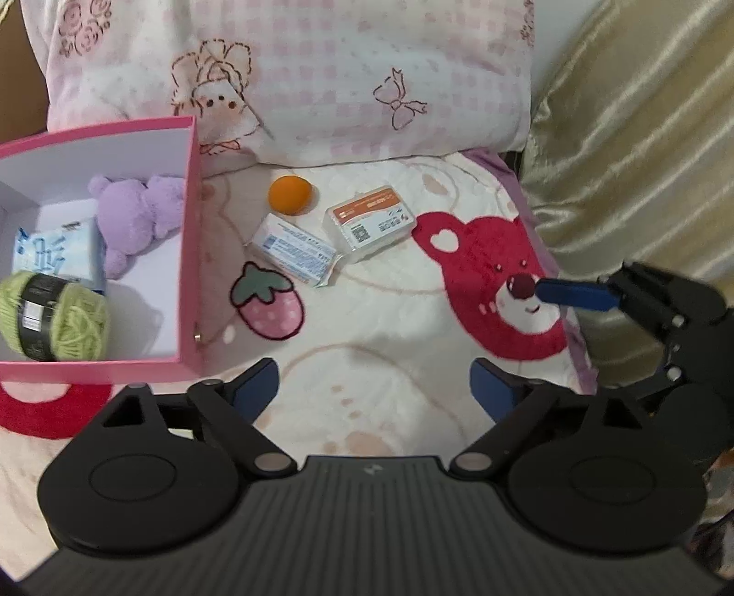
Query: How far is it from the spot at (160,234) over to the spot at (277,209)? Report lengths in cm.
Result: 12.4cm
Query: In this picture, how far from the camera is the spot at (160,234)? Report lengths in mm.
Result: 285mm
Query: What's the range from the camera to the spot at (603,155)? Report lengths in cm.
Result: 60.8cm
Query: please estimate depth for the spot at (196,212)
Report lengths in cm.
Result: 27.0cm
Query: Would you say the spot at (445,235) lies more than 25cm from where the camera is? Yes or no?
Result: yes
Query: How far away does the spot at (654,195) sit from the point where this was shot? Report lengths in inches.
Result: 18.4in
